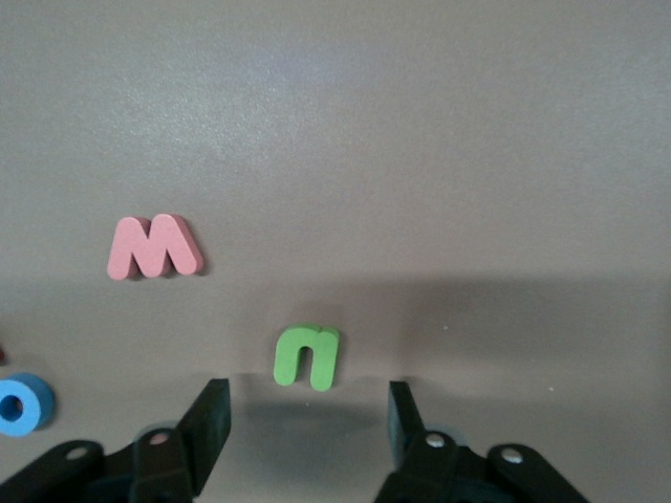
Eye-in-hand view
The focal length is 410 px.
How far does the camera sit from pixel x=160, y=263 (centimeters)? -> From where the picture was taken, pixel x=160, y=263 is about 15.7 cm away.
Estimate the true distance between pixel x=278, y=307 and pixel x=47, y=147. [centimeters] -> Pixel x=278, y=307 and pixel x=47, y=147 are 11.4 cm apart.
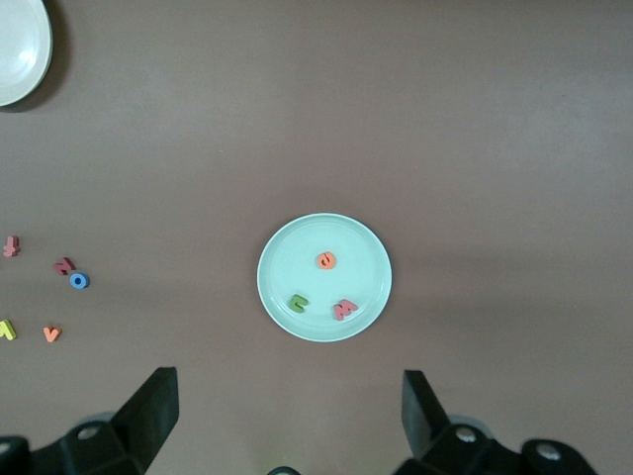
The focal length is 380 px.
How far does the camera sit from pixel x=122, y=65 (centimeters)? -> From where the picture was taken, pixel x=122, y=65 is about 53.6 cm away.
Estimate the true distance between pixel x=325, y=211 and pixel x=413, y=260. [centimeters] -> Pixel x=325, y=211 and pixel x=413, y=260 are 15.4 cm apart.
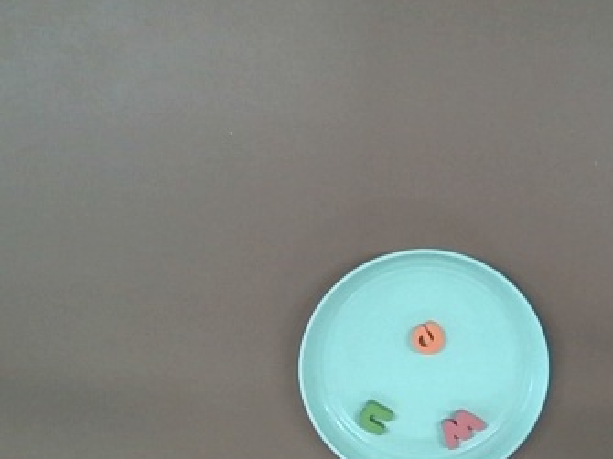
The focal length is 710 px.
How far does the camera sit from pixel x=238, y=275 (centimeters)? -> From where the picture was taken, pixel x=238, y=275 is about 59.0 cm away.
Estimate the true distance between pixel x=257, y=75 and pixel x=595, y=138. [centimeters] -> Pixel x=257, y=75 and pixel x=595, y=138 are 26.5 cm apart.
